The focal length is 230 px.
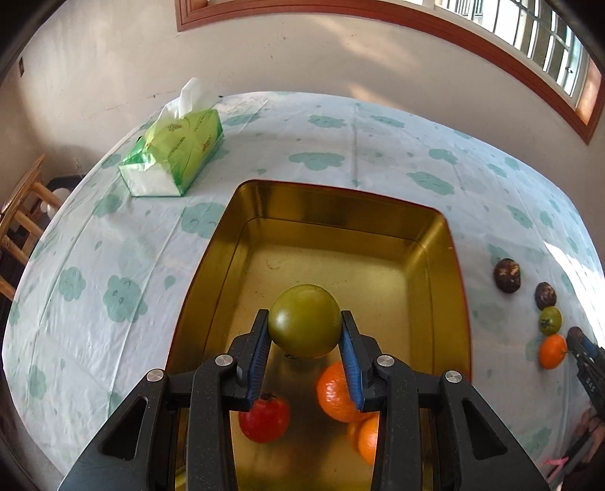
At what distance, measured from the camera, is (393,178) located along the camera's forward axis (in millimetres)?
266

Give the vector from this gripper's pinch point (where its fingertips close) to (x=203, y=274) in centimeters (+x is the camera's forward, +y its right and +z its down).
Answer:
(1.0, -6.4, -2.3)

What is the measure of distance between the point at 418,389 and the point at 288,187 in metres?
0.163

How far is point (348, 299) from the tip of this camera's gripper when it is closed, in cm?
6.1

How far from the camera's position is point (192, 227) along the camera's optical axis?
0.708ft

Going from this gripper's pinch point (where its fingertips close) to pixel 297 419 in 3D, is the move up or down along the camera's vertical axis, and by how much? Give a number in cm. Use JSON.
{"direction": "down", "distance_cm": 7.7}

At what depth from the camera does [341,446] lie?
0.119m

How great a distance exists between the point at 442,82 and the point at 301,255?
67.8cm

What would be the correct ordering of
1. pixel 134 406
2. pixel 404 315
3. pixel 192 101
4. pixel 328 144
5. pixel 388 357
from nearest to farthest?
1. pixel 134 406
2. pixel 388 357
3. pixel 404 315
4. pixel 192 101
5. pixel 328 144

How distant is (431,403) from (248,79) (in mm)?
826

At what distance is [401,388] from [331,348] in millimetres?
50

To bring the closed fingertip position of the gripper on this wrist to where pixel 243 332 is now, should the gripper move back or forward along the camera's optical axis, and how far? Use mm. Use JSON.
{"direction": "forward", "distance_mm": 32}

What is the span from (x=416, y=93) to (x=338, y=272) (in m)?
0.644

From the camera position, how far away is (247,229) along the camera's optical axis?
210 mm

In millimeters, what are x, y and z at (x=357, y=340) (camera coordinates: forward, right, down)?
(91, 23, 35)

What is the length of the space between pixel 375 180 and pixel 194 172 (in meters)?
0.220

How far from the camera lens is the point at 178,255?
0.198 metres

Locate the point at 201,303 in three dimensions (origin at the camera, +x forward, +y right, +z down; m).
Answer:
(0.144, -0.068, 0.032)

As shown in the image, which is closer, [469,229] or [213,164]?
[469,229]

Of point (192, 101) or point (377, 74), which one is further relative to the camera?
point (377, 74)

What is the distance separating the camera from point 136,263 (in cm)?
19.1

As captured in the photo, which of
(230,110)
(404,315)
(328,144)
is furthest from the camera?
(230,110)

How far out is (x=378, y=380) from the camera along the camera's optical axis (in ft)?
0.229

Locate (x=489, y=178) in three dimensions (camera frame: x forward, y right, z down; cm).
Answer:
(30.0, 33.3, -14.0)

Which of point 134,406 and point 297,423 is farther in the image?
point 297,423

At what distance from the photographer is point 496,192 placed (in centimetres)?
27.9

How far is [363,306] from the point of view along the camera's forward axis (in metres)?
0.177
